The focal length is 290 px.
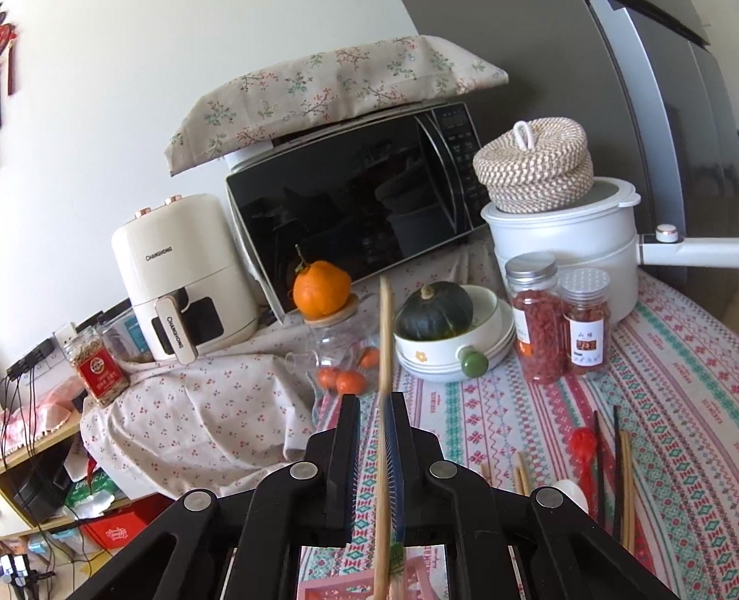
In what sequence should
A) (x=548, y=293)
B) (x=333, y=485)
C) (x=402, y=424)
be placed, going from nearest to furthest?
(x=333, y=485) → (x=402, y=424) → (x=548, y=293)

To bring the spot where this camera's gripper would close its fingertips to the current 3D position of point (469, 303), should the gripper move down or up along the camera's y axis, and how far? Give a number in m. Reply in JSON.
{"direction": "up", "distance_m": 0.045}

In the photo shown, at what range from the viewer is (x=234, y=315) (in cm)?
58.2

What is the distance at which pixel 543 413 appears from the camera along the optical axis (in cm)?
32.6

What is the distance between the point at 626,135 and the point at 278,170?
0.608 m

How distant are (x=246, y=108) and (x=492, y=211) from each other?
0.393m

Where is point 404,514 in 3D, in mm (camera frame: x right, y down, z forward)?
(8, 46, 65)

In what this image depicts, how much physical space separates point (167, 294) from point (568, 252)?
606 mm

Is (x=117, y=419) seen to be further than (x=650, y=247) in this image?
Yes

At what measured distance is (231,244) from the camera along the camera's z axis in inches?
23.70

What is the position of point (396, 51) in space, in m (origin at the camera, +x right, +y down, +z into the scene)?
(0.046, -0.454, 0.462)

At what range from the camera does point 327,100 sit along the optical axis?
448 mm

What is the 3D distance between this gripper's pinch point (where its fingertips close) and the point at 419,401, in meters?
0.314

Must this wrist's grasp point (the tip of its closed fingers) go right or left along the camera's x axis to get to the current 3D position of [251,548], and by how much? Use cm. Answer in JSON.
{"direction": "left", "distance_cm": 2.4}

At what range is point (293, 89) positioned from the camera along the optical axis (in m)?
0.432

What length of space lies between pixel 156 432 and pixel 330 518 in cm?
60.1

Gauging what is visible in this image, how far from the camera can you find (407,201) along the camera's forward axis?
0.565 metres

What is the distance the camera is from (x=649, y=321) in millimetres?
362

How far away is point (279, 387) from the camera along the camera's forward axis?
1.806 feet

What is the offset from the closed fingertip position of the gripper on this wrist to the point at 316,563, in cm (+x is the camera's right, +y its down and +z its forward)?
(-5.1, 20.0, 11.8)

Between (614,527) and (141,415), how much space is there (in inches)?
27.24

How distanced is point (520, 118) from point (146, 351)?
0.957 m

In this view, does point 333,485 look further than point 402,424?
No

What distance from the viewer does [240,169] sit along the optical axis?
1.499 ft

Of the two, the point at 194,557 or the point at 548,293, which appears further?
the point at 548,293

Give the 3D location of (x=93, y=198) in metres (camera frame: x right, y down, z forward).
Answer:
(-0.750, -0.304, 0.645)

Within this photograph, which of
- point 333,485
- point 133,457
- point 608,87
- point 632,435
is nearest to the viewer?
point 333,485
